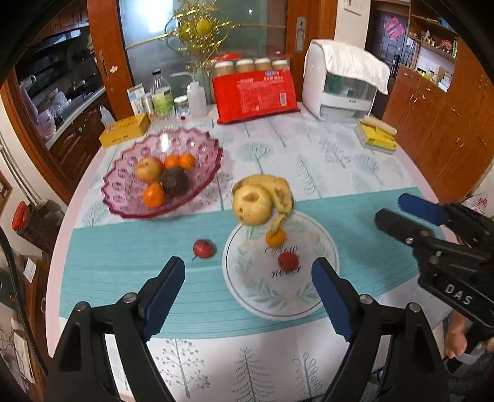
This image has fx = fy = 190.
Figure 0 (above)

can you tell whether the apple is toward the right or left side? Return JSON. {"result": "left"}
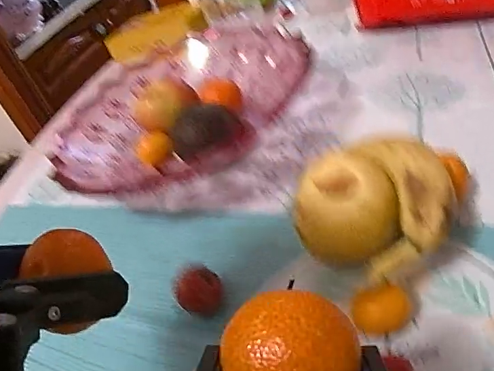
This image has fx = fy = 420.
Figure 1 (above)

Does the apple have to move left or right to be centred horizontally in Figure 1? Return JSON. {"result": "left"}
